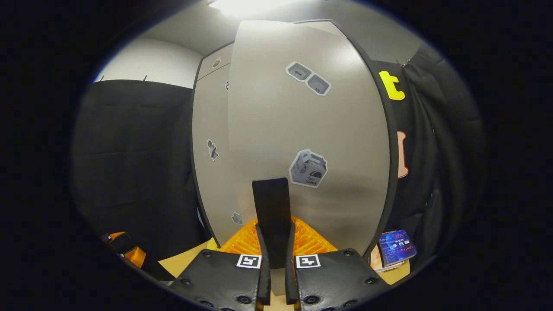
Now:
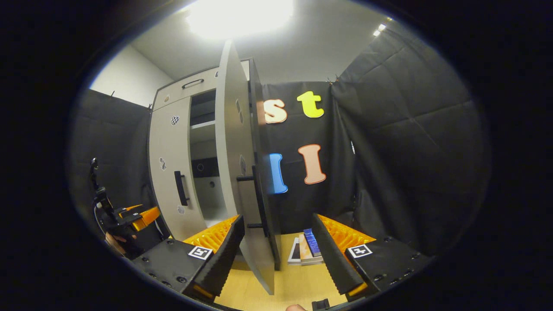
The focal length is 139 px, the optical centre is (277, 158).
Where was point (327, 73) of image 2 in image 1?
[394, 55]
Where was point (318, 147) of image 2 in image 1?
[403, 135]
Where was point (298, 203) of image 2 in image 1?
hidden
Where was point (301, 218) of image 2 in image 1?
hidden
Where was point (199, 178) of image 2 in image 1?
hidden
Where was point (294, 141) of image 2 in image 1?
hidden
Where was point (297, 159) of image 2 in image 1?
hidden
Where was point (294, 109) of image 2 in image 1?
hidden
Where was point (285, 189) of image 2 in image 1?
hidden
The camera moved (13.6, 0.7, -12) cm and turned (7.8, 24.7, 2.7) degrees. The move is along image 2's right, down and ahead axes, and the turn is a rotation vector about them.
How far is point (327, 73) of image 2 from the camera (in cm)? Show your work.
Match in image 1: (394, 55)
Lens distortion: too large to triangulate
Depth by eye: about 107.0 cm
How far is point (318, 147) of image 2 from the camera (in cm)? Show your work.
Match in image 1: (403, 135)
Lens distortion: too large to triangulate
Depth by eye: about 97.9 cm
